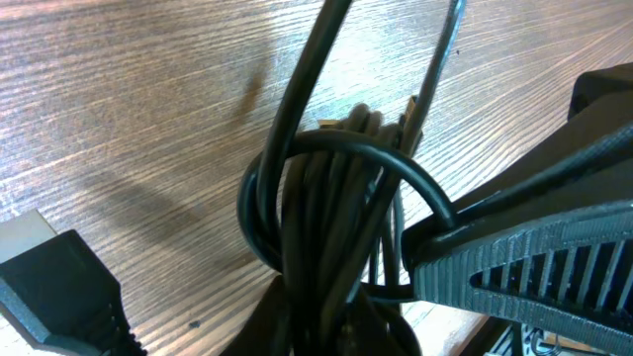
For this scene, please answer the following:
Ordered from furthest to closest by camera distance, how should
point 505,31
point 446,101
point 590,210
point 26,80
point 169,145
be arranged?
point 505,31 → point 446,101 → point 169,145 → point 26,80 → point 590,210

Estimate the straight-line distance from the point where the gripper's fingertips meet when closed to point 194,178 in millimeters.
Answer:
78

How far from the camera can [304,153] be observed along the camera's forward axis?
85 millimetres

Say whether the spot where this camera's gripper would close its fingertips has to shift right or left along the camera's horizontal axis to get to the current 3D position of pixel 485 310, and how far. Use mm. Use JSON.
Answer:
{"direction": "right", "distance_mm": 47}

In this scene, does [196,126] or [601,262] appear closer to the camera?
[601,262]

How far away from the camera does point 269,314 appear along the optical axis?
69 mm

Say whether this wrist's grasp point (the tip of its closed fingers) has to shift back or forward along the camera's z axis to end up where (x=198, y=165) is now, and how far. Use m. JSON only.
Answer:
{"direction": "forward", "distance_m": 0.046}

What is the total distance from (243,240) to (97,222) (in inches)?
2.46

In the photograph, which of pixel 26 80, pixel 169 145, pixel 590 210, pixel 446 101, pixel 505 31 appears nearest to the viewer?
pixel 590 210

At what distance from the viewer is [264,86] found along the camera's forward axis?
0.504 ft

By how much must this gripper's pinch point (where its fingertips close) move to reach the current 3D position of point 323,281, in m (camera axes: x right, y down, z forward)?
(0.003, -0.008, -0.016)

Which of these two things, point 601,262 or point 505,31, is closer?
point 601,262

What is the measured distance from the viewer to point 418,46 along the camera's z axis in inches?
8.39

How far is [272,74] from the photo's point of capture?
0.15m

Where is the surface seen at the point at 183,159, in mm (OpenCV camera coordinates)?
(-57, -8, 137)

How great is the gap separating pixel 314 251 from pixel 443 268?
0.03 meters

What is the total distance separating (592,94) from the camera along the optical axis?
0.348 ft

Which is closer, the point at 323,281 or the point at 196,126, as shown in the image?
the point at 323,281

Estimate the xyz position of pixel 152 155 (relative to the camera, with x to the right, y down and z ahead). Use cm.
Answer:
(-6.7, -1.0, 13.0)

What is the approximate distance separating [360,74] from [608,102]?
120 mm

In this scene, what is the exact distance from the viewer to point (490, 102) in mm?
276

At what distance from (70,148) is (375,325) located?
0.391 feet

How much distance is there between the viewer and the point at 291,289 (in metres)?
0.08

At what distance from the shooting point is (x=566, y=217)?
7.0 centimetres

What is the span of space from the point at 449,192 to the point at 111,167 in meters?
0.23

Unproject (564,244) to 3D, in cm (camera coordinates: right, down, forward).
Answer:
(5.6, 1.5, 7.2)
